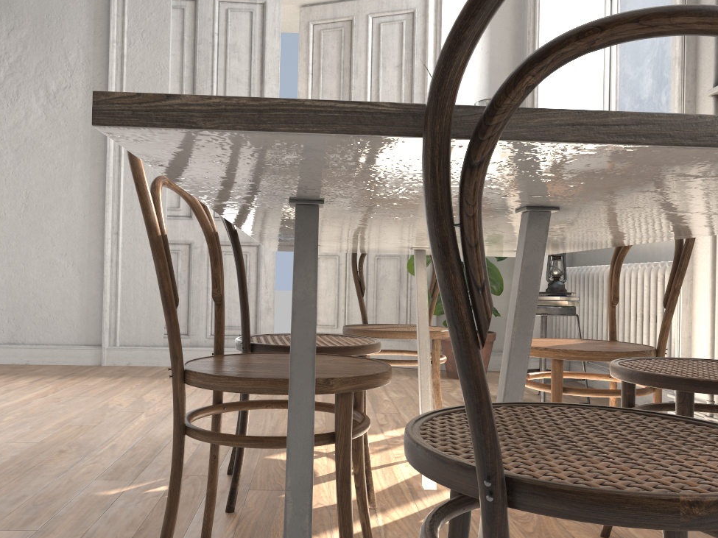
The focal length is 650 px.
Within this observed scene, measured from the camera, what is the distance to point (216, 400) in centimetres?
149

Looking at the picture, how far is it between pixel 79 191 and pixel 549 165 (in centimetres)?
455

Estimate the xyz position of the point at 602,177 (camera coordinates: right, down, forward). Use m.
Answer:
(0.28, -0.11, 0.76)

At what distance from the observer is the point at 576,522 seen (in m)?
1.73

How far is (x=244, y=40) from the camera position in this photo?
479 cm

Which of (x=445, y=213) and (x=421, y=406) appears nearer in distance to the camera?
(x=445, y=213)

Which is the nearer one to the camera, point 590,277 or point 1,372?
point 590,277

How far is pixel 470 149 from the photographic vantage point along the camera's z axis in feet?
1.81

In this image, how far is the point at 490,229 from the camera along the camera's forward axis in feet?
4.82

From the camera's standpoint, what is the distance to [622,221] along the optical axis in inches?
49.1

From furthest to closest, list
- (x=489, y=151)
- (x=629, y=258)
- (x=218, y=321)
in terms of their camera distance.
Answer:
(x=629, y=258) → (x=218, y=321) → (x=489, y=151)

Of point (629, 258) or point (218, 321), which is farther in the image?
point (629, 258)

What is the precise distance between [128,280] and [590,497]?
4.50 metres

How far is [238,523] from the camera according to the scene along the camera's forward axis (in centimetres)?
166

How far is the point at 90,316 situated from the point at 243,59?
2164mm

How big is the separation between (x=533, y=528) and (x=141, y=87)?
4.13m

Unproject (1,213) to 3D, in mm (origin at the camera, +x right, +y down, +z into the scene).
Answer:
(-2531, -390, 4614)

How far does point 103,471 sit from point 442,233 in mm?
1893

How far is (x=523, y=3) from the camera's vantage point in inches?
193

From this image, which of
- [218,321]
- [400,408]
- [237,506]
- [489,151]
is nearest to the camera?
[489,151]

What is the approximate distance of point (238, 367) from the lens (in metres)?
1.30

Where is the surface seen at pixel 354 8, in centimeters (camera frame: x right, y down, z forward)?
(-3, -200, 505)

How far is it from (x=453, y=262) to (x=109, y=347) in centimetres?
450
